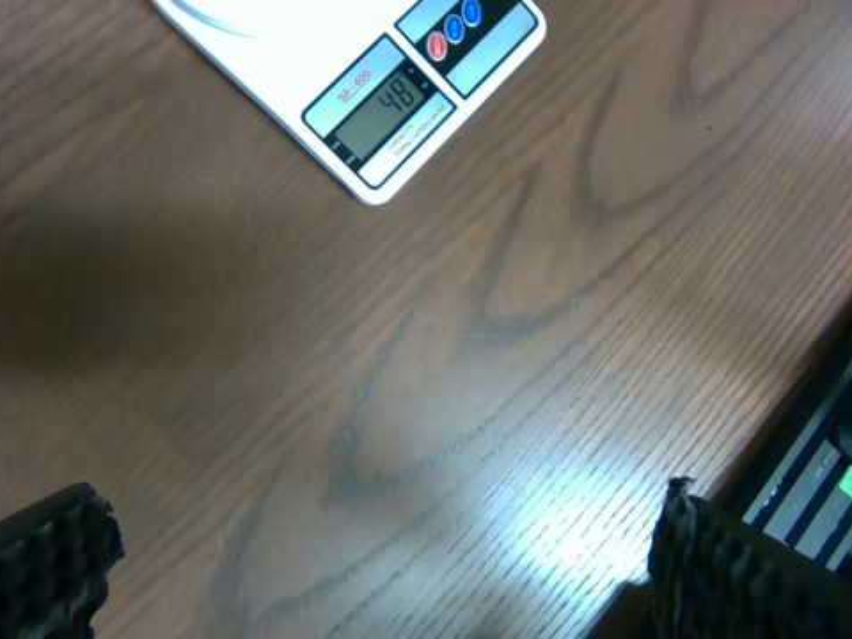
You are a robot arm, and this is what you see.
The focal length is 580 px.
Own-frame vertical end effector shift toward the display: up
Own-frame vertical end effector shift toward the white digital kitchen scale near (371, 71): up
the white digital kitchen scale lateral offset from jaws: left: 0.9 centimetres
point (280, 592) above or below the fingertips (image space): below
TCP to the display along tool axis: 25.7 centimetres
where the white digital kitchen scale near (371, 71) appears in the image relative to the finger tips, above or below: above
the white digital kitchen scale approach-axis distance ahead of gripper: 26.2 centimetres
